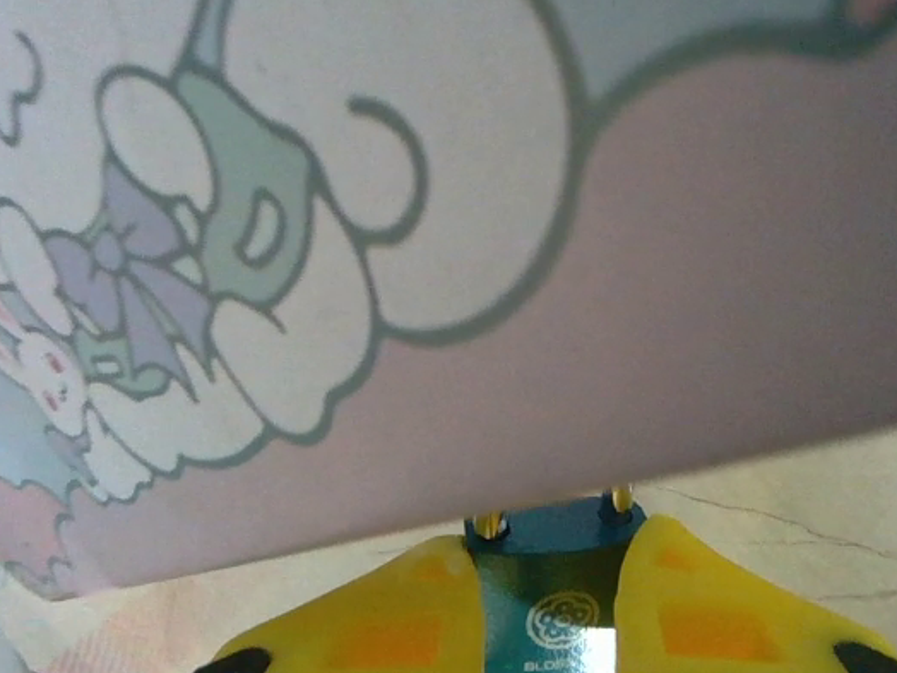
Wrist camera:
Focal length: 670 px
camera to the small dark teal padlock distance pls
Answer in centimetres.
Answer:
roughly 8.7 cm
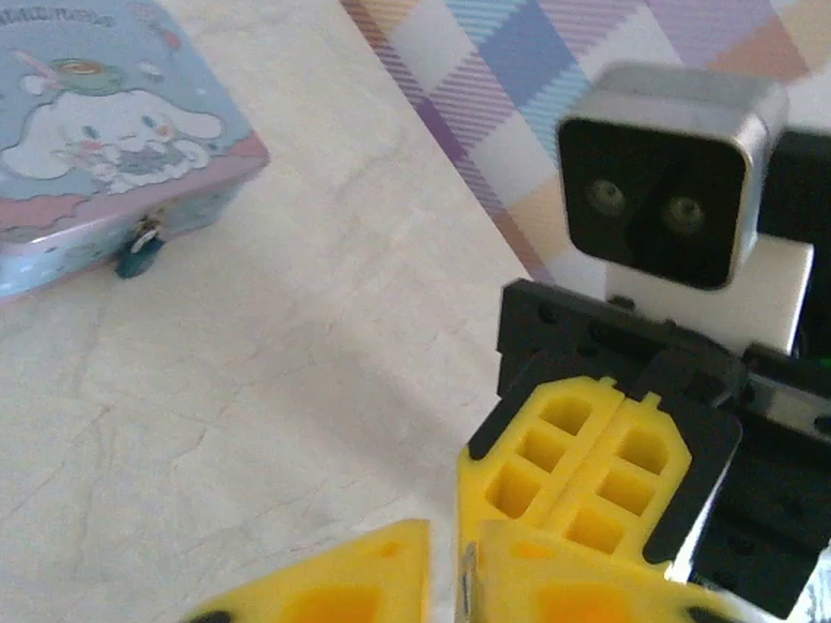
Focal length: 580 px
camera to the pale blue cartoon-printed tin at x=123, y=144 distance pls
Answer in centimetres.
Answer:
roughly 30.8 cm
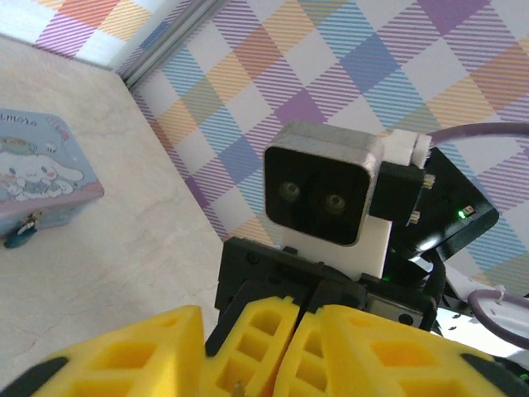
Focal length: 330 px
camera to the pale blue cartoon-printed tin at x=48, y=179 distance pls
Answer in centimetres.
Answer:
roughly 36.4 cm
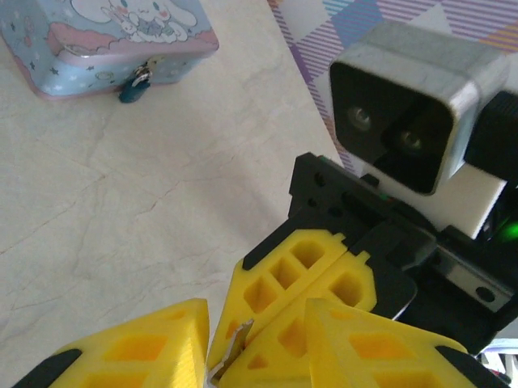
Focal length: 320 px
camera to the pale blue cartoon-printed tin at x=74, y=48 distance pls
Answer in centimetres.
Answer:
roughly 22.1 cm
